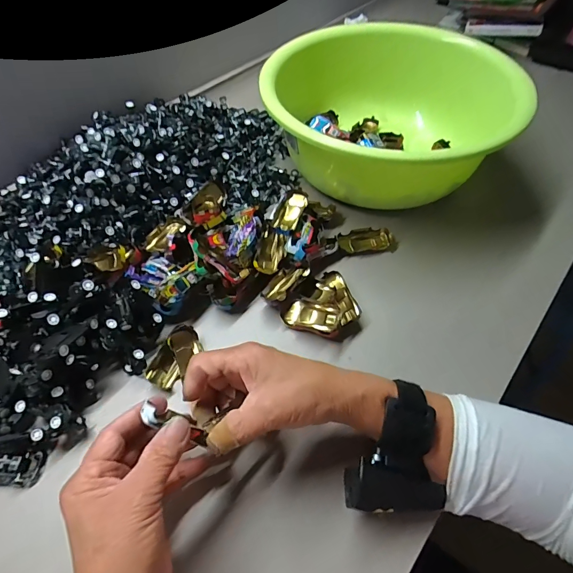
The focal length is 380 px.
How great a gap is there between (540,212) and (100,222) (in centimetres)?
55.3

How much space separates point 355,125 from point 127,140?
34.3cm

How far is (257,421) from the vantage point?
25.9 cm

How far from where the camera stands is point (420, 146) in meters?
0.550

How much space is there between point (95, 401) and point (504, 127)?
0.562 metres

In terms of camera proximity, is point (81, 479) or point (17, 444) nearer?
point (81, 479)

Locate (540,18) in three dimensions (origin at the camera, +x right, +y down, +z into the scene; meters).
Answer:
(0.480, -0.507, 0.729)

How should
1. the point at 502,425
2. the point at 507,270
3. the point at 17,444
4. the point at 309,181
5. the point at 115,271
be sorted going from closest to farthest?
the point at 502,425
the point at 17,444
the point at 115,271
the point at 507,270
the point at 309,181

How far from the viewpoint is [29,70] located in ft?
1.737

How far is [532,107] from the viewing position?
45.0cm

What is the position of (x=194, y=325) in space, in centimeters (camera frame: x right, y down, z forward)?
(-9.7, 4.1, 40.4)

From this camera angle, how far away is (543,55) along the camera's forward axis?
0.806 metres

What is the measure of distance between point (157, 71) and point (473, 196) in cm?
51.1

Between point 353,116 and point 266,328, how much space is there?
1.347 ft

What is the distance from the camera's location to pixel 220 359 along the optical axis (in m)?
0.284

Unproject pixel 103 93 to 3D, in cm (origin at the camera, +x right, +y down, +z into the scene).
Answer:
(-28.1, -29.7, 58.9)

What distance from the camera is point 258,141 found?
0.584 meters

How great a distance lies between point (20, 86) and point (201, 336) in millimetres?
452

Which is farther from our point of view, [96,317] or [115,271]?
[115,271]

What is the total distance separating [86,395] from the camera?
0.354 meters

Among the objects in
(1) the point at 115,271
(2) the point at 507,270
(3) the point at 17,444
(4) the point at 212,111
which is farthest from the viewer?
(4) the point at 212,111

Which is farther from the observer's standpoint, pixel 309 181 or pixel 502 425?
pixel 309 181

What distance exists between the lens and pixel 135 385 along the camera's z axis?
14.57 inches
